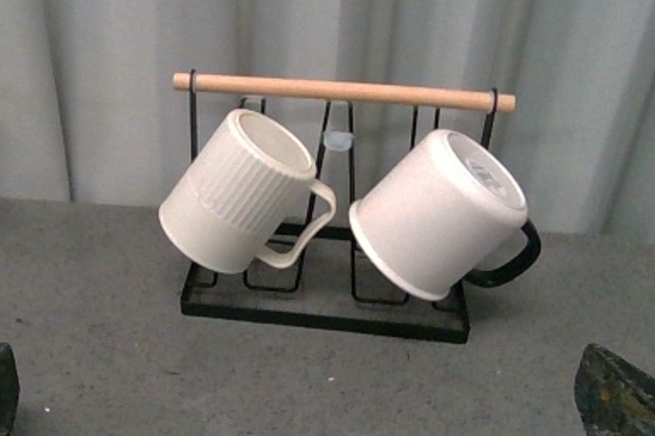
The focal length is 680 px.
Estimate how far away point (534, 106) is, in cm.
63.5
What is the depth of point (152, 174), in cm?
68.3
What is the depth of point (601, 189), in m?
0.64
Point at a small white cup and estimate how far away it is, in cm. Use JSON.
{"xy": [255, 171], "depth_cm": 45.4}
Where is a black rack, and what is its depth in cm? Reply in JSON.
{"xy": [335, 290], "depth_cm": 56.9}
